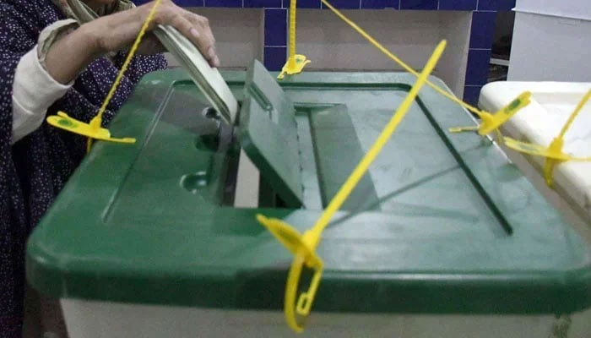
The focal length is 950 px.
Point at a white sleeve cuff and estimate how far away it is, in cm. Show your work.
Location: (33, 95)
Edges: (24, 136), (36, 46)
Apparent span = √((36 - 24)² + (136 - 46)²) = 91 px
True span ≈ 9.6 cm
Distance = focal length × true span / apparent span = 950 × 9.6 / 91 = 100.2 cm
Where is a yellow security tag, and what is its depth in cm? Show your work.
Location: (315, 233)
Edges: (284, 312), (444, 40)
Apparent span = √((444 - 284)² + (312 - 40)²) = 316 px
True span ≈ 23.9 cm
Distance = focal length × true span / apparent span = 950 × 23.9 / 316 = 71.9 cm
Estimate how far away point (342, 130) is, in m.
0.992
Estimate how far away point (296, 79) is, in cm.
115.6
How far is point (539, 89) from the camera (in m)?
1.165
